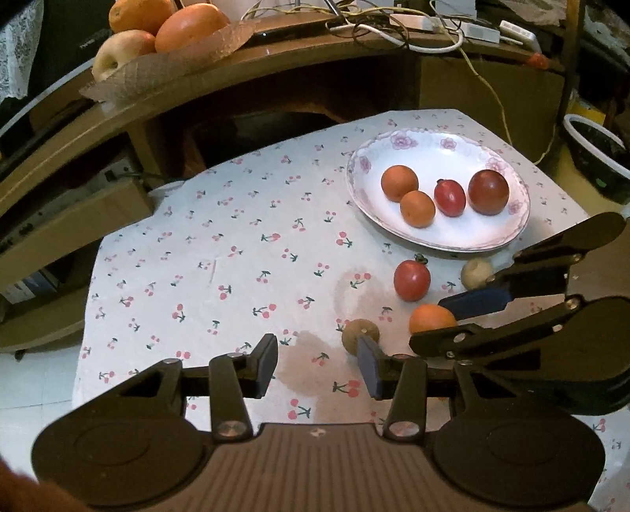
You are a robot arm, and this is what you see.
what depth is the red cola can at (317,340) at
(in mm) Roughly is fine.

not in the image

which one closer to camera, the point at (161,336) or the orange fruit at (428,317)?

the orange fruit at (428,317)

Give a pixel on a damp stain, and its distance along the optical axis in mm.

(303,354), 201mm

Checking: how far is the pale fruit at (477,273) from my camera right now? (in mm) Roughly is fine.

198mm

